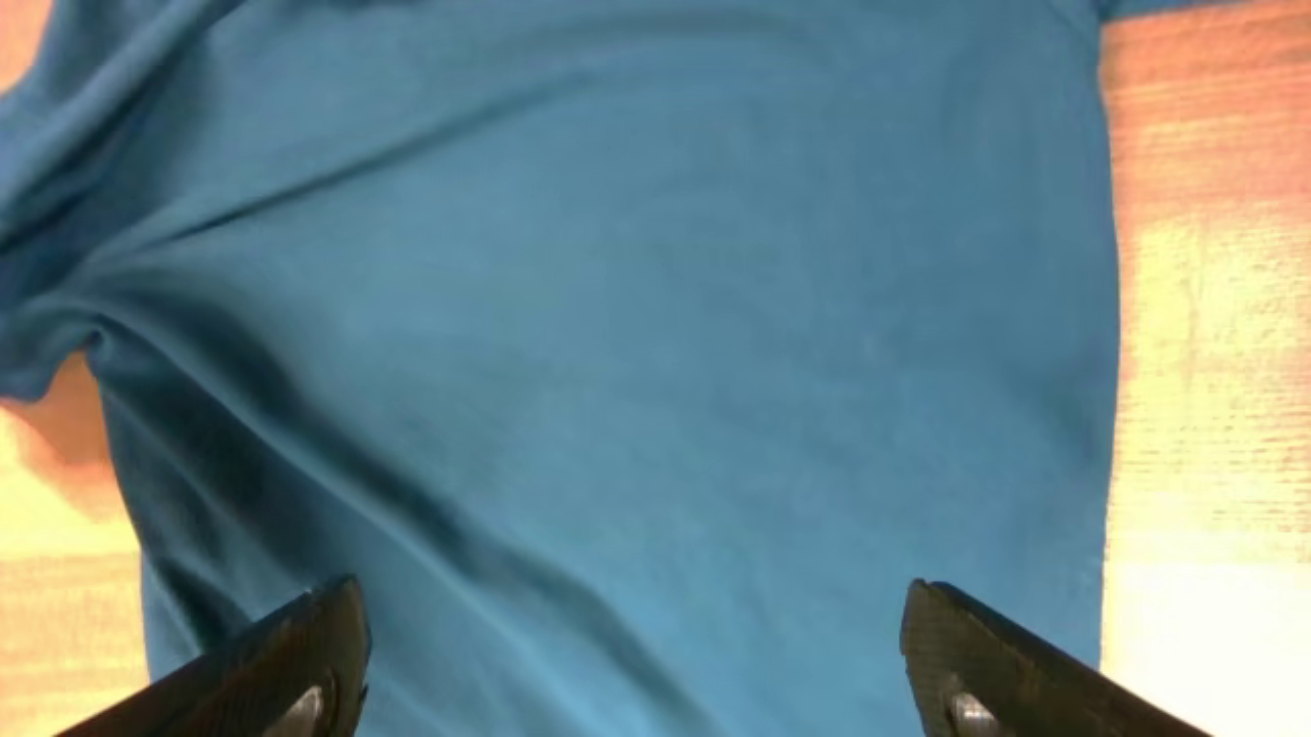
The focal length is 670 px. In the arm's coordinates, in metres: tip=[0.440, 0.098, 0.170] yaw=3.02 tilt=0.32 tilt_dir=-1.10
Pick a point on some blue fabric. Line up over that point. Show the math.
Blue fabric: pixel (580, 299)
Where the gripper would land: (732, 381)
Error right in the picture ≈ -0.063 m
Error up in the picture ≈ 0.032 m
Picture right, in the arm's axes = (cos(yaw), sin(yaw)) = (cos(3.02), sin(3.02)) = (-0.993, 0.121)
Picture up, in the arm's axes = (-sin(yaw), cos(yaw)) = (-0.121, -0.993)
Move = error right × picture right + error up × picture up = -0.063 × (-0.993, 0.121) + 0.032 × (-0.121, -0.993) = (0.059, -0.039) m
New position = tip + move = (0.440, 0.098) + (0.059, -0.039) = (0.499, 0.059) m
Distance to move = √(0.059² + (-0.039)²) = 0.071 m
Lined up already (within 0.02 m)? 0.071 ≥ 0.02, so no
